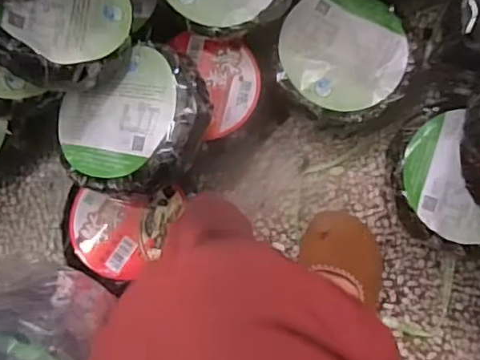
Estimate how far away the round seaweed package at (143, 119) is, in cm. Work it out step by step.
Endpoints: (57, 119), (211, 119)
Physical span ≈ 16.5 cm
Span in the image = 211 - 57 = 154 px
Focal length ≈ 570 px
Distance from the camera = focal length × physical span / span in the image = 570 × 16.5 / 154 = 61.1 cm
